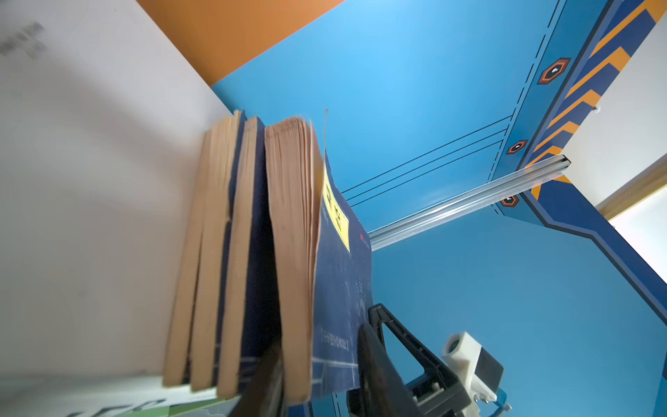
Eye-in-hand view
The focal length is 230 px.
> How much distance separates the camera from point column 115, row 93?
around 10.0cm
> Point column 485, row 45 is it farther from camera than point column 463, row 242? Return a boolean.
false
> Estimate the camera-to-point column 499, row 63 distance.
around 35.8cm
